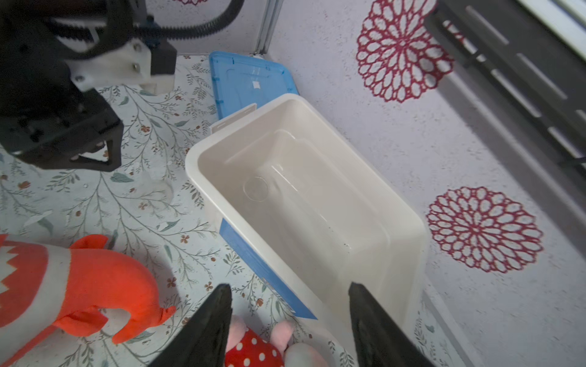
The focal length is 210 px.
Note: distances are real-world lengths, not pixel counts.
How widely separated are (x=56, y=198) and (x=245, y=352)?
347 millimetres

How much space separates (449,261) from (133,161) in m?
0.69

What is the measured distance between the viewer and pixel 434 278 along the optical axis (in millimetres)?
503

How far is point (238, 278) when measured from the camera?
35.3cm

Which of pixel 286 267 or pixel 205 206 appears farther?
pixel 205 206

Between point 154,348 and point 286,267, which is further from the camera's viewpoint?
point 154,348

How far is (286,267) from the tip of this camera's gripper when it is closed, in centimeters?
13.2

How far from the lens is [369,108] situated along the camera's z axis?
0.50 metres

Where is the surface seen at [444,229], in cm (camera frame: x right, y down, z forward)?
(34.1, 10.6, 45.4)

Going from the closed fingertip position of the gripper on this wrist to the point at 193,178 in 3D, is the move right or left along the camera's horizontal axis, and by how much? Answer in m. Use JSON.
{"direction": "left", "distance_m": 0.105}

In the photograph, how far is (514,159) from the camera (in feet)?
1.11

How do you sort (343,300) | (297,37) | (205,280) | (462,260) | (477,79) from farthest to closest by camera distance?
(297,37)
(462,260)
(343,300)
(205,280)
(477,79)

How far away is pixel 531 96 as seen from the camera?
0.22 metres

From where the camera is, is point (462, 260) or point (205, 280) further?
point (462, 260)

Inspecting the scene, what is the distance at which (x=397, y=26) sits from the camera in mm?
407

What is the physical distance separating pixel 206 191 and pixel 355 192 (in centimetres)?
27.1

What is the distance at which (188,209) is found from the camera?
0.37 metres

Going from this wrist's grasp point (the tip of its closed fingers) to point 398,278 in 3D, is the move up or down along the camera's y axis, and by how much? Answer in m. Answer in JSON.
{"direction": "down", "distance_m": 0.087}

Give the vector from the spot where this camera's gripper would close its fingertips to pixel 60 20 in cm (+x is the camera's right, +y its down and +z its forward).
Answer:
(-12.3, -13.0, 1.6)

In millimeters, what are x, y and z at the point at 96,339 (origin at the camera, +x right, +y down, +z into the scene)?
(-246, 191, 259)

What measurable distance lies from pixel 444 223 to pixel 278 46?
66.5cm

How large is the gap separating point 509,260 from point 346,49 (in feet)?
1.73

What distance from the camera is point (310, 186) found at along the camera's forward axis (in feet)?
1.46

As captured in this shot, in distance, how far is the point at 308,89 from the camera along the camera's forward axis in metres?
0.63

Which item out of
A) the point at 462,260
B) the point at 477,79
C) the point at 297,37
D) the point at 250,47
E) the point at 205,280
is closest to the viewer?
the point at 477,79

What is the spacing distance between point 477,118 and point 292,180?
35.7cm

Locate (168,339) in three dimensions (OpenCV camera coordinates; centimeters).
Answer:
(-17.0, 20.9, 28.5)
